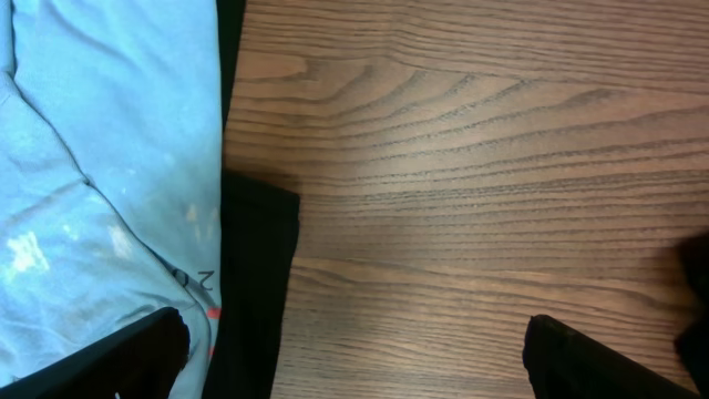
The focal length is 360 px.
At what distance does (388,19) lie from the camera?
0.705ft

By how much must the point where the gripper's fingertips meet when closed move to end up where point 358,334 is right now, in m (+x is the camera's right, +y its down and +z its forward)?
(0.003, 0.053, 0.137)

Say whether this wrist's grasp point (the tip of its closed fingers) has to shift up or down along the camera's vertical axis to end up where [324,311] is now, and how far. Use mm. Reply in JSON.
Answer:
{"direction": "down", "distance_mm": 38}

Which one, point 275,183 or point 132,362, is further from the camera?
point 275,183

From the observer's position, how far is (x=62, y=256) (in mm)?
205

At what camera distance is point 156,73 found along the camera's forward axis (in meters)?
0.207

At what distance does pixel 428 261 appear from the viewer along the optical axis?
8.99 inches

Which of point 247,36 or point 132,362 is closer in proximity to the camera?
point 132,362

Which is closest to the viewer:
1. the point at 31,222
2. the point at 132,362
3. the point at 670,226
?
the point at 132,362

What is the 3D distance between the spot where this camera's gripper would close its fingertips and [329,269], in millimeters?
135

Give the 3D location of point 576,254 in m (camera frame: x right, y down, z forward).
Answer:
(0.141, 0.034, 0.229)

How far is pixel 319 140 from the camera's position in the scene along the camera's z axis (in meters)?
0.221

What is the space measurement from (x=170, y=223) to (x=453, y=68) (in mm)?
192

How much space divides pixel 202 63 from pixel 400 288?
181 millimetres

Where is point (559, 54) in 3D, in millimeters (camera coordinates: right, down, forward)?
(124, -89, 217)

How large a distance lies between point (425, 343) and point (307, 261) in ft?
0.308

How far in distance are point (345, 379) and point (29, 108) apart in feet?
0.809

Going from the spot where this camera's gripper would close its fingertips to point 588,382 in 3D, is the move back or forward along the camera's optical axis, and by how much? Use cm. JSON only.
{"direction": "back", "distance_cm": 2.4}

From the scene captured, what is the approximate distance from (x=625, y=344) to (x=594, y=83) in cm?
17.0

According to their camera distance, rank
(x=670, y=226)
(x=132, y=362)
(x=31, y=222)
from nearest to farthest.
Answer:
(x=132, y=362), (x=31, y=222), (x=670, y=226)

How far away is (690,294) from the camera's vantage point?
231 mm

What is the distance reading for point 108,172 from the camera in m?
0.204

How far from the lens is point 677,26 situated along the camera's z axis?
0.216 meters

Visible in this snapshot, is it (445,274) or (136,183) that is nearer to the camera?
(136,183)

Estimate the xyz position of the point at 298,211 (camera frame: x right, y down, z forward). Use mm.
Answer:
(-35, 7, 223)

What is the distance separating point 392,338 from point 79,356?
193 millimetres

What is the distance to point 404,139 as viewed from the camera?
221 millimetres
